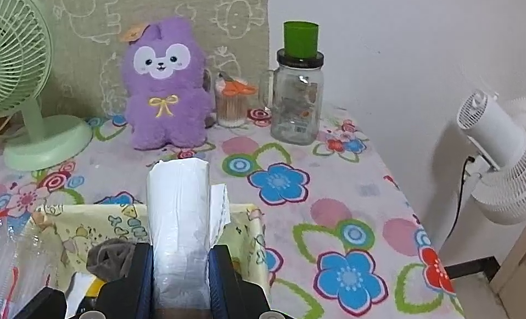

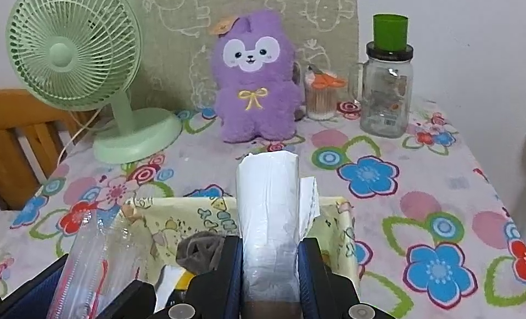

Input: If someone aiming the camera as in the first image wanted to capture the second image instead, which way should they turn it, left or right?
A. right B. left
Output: B. left
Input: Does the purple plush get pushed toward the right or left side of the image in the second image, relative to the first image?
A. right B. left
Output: A. right
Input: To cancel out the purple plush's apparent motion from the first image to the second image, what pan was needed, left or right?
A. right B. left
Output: A. right
